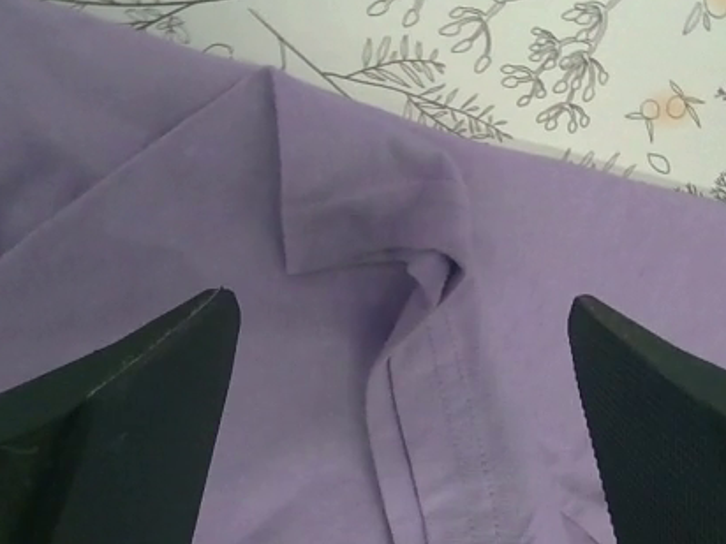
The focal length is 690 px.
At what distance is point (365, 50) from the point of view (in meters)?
0.181

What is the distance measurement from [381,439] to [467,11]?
124 millimetres

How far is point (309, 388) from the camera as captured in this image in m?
0.199

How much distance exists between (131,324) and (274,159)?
5.6cm

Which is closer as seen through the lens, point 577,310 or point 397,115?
point 577,310

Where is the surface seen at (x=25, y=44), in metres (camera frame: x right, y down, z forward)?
(-0.080, -0.054, 0.164)

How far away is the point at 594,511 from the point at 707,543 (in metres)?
0.153

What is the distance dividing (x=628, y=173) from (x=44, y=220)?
6.39 inches

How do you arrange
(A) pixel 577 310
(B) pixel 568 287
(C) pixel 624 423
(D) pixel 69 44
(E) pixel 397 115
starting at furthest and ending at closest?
(B) pixel 568 287 > (E) pixel 397 115 > (D) pixel 69 44 > (A) pixel 577 310 > (C) pixel 624 423

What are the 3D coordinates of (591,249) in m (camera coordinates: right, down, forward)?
(0.069, -0.007, 0.206)

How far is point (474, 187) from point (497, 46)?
0.131 feet

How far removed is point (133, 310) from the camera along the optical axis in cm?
17.9

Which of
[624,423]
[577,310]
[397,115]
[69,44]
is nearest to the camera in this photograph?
[624,423]

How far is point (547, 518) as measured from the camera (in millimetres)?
222

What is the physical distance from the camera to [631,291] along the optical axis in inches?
8.40

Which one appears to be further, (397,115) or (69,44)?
(397,115)

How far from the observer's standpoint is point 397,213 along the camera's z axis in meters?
0.182

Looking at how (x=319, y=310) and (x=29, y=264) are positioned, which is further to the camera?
(x=319, y=310)

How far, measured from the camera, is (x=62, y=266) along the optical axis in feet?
0.568

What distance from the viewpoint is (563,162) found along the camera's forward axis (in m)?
0.198

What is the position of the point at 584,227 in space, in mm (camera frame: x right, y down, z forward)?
(67, -13, 204)

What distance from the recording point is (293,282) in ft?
0.618

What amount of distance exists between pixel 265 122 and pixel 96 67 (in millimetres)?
42
